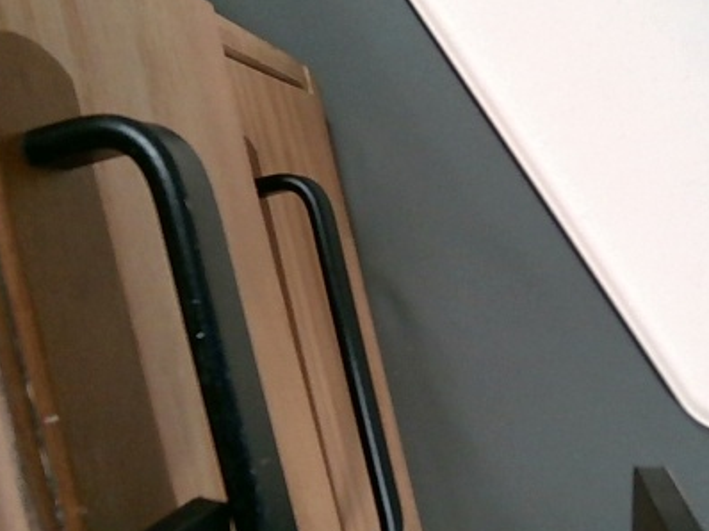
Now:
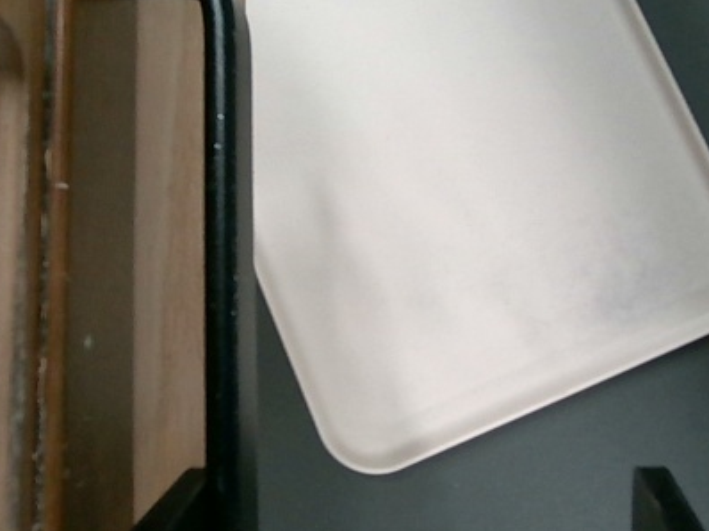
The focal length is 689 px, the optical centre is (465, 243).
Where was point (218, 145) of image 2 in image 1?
moved
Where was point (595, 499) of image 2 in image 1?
out of view
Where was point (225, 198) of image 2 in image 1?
moved
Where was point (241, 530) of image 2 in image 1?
on the gripper
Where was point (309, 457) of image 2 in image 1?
[665, 425]
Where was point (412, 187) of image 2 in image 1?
out of view
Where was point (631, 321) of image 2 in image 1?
out of view
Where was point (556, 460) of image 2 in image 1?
out of view
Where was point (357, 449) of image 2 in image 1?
out of view
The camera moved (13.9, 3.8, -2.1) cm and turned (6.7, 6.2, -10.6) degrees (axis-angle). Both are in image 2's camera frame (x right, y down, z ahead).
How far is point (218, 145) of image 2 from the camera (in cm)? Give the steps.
Match in image 1: it moved, so can't triangulate
Depth ≈ 14.5 cm
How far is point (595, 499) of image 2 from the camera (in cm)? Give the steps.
Match in image 1: out of view, so can't triangulate
Depth ≈ 39.3 cm
